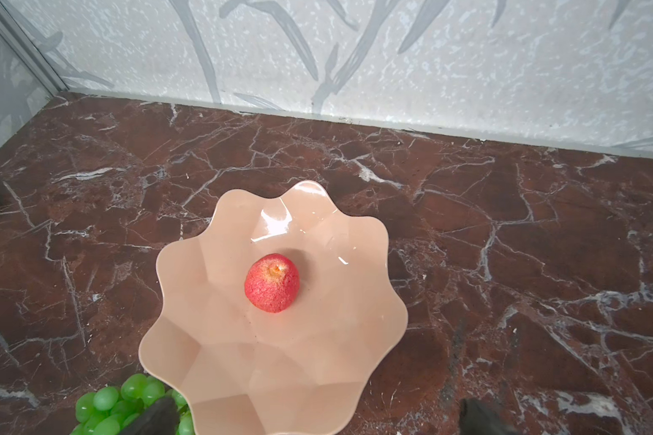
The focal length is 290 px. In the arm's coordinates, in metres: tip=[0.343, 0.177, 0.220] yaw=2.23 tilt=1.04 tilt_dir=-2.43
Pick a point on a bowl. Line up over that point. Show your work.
Bowl: pixel (226, 387)
Where the gripper would land: (329, 428)
Error right in the picture ≈ -0.098 m
Error up in the picture ≈ 0.034 m
Picture right, in the arm's axes = (cos(yaw), sin(yaw)) = (cos(2.23), sin(2.23)) = (-0.612, 0.790)
Picture up, in the arm's axes = (-sin(yaw), cos(yaw)) = (-0.790, -0.612)
Move = error right × picture right + error up × picture up = -0.098 × (-0.612, 0.790) + 0.034 × (-0.790, -0.612) = (0.033, -0.098) m
Target = tip + move = (0.343, 0.177) + (0.033, -0.098) = (0.376, 0.079) m
Distance to move = √(0.033² + (-0.098)²) = 0.103 m
Lined up already (within 0.02 m)? 0.103 ≥ 0.02, so no
